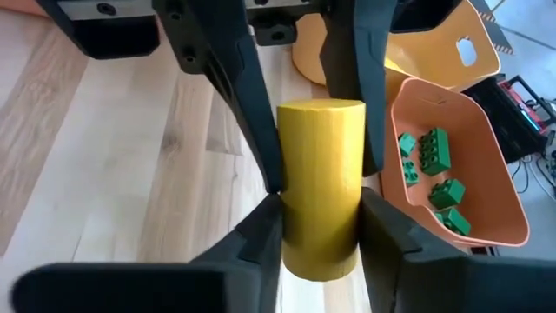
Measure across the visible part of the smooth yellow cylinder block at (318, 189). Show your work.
Real size: about 2.5 cm
Endpoints: (284, 189), (360, 189)
Size in pixels = 360 - 284 = 76 px
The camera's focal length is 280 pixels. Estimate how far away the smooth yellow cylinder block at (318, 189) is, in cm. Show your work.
Distance = focal length * real size / size in pixels = 280 * 2.5 / 76 = 9.2 cm
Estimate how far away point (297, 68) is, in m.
0.401
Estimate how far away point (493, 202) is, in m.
0.359
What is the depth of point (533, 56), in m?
2.923
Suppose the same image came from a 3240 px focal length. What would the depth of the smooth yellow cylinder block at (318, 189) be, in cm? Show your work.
Distance = focal length * real size / size in pixels = 3240 * 2.5 / 76 = 106.6 cm
